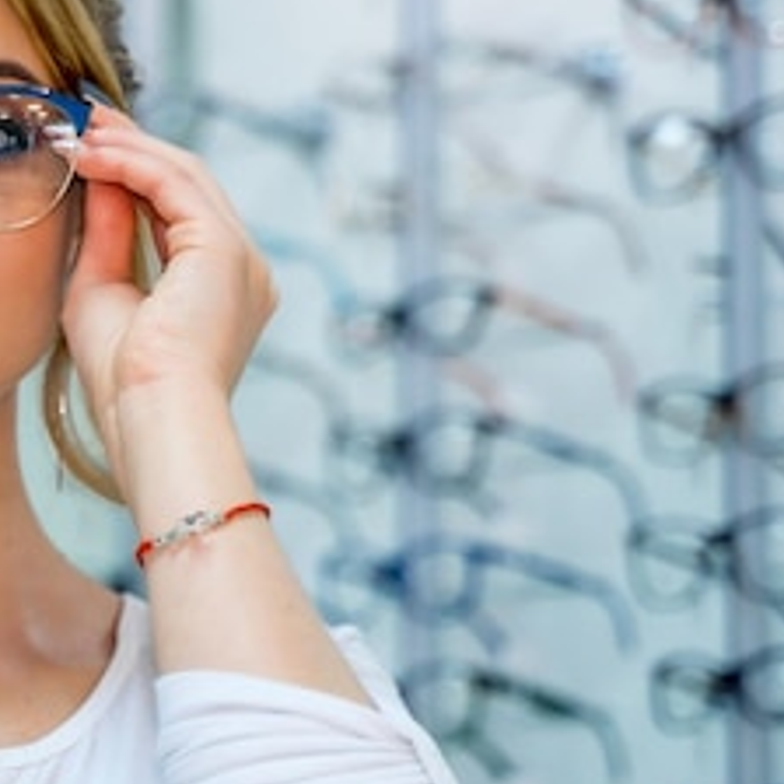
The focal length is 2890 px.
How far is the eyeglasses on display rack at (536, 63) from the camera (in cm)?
468.4
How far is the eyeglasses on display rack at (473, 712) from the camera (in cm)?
461.7
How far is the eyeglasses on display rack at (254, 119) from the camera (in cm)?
506.6
